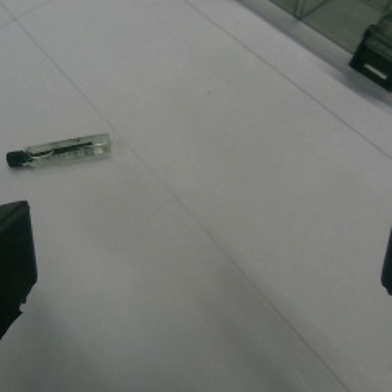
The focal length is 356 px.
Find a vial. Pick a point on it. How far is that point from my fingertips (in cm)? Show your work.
Where the fingertips would meet: pixel (202, 216), depth: about 11.2 cm
Vial: pixel (59, 150), depth: about 17.8 cm
Forward = object depth - fingertip depth = 17.8 - 11.2 = 6.6 cm
Right of the fingertips: about -6.6 cm
Down from the fingertips: about -2.9 cm
Distance = sqrt(forward^2 + right^2 + down^2) = sqrt(6.6^2 + (-6.6)^2 + (-2.9)^2) = 9.8 cm
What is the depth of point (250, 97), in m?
0.192
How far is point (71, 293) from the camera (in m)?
0.154
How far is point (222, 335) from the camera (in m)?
0.143
